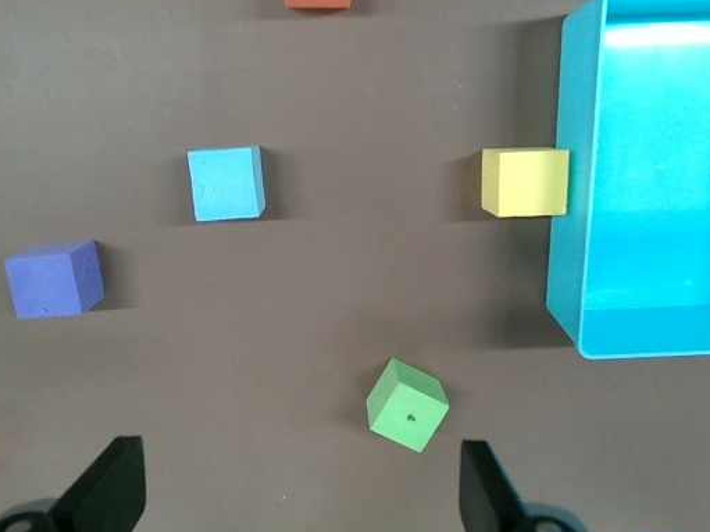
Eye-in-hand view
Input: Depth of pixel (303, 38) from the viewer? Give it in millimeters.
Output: 506 mm
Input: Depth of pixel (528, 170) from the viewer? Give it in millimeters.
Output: 488 mm
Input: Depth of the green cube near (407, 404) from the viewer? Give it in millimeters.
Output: 542 mm
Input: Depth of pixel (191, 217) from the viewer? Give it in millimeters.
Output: 545 mm
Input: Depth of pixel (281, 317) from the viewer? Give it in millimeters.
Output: 577 mm
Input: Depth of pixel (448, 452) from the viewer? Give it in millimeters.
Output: 629 mm
